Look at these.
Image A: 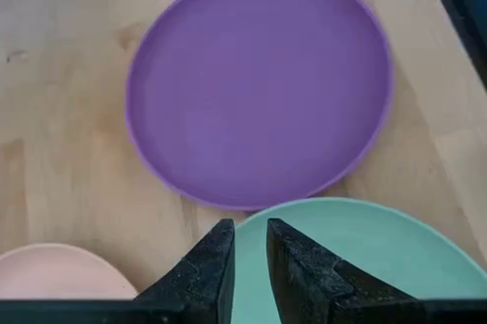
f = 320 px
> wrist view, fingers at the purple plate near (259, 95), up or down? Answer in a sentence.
In image space, the end effector points at the purple plate near (259, 95) after moving up.
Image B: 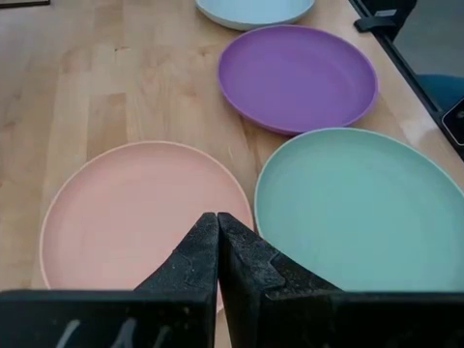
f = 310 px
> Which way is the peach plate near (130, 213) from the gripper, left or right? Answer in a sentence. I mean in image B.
To line up with the peach plate near (130, 213), the gripper must shift left.
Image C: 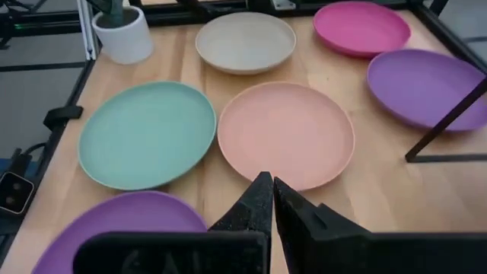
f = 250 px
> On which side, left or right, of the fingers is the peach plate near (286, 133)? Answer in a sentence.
To grasp the peach plate near (286, 133), the jaws have to slide right.
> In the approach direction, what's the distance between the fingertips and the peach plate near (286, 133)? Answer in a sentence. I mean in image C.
The peach plate near (286, 133) lies ahead of the gripper tips, along the gripper axis, by 26.2 cm.
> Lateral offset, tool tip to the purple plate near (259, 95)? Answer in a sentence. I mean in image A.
Relative to the jaws, the side-to-side position of the purple plate near (259, 95) is 1.9 cm right.
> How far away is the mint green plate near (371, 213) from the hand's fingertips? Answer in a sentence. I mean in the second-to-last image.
The mint green plate near (371, 213) lies roughly 26.8 cm from the fingertips.
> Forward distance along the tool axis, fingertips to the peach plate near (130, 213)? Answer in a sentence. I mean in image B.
The approach depth from the fingertips to the peach plate near (130, 213) is about 19.4 cm.
